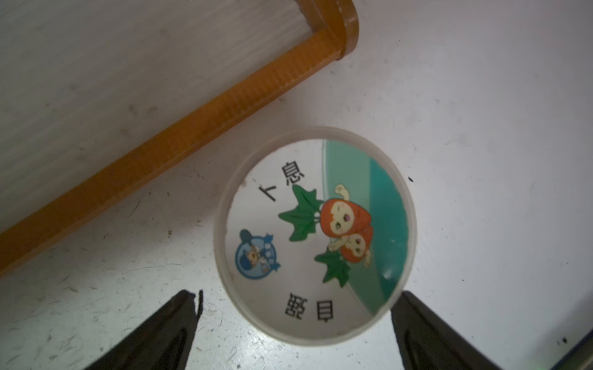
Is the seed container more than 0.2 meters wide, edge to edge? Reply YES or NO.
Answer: NO
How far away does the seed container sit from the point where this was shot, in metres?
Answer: 0.081 meters, roughly.
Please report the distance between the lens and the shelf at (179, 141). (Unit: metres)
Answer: 0.136 meters or so.
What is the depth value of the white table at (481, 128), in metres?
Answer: Its depth is about 0.184 meters.
